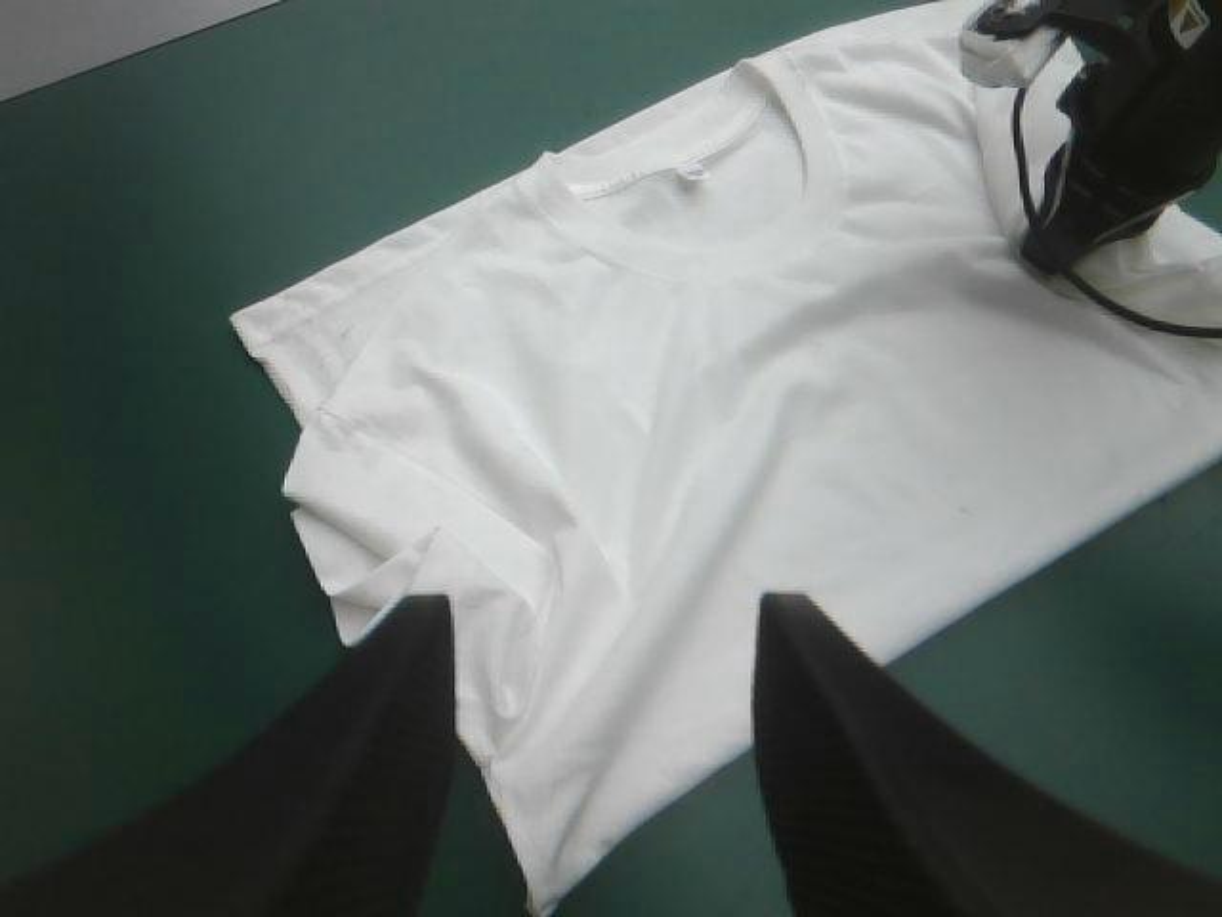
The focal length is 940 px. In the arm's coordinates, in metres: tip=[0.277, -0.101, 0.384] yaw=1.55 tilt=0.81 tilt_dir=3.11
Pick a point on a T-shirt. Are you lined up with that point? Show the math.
T-shirt: pixel (739, 352)
Going straight down, the gripper lands at: (611, 806)
Offset right in the image ≈ 0.075 m
Offset up in the image ≈ 0.215 m
Image right, in the arm's axes = (cos(yaw), sin(yaw)) = (cos(1.55), sin(1.55)) = (0.021, 1.000)
Image up, in the arm's axes = (-sin(yaw), cos(yaw)) = (-1.000, 0.021)
Move = offset right × image right + offset up × image up = 0.075 × (0.021, 1.000) + 0.215 × (-1.000, 0.021) = (-0.213, 0.080) m
Target = tip + move = (0.277, -0.101) + (-0.213, 0.080) = (0.064, -0.021) m
Length of the move = √((-0.213)² + 0.080²) = 0.228 m
Lined up (within 0.02 m)? 0.228 ≥ 0.02, so no
